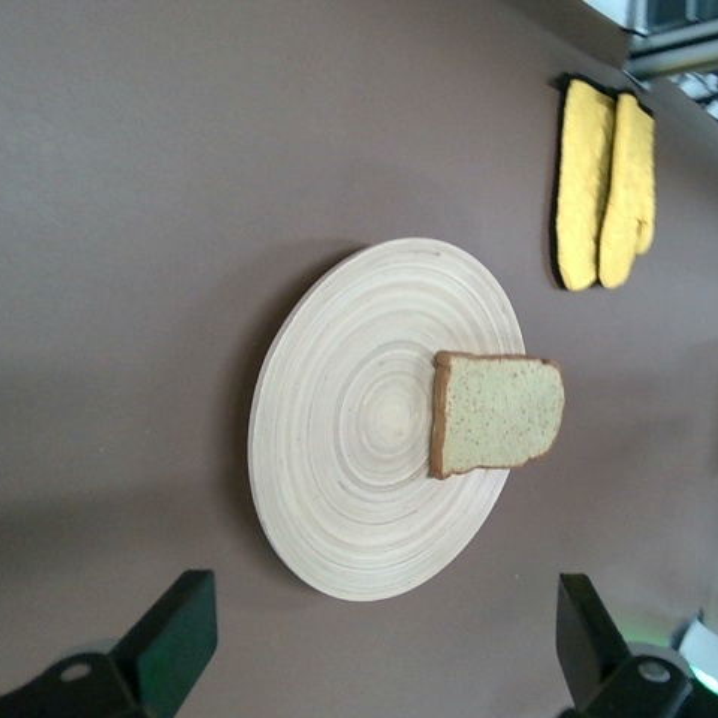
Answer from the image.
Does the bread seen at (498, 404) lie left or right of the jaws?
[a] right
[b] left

a

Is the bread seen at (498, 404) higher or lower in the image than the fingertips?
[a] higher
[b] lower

a

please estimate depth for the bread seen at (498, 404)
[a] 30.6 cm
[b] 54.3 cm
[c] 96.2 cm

b

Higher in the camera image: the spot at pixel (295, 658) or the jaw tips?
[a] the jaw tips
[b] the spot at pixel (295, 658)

a

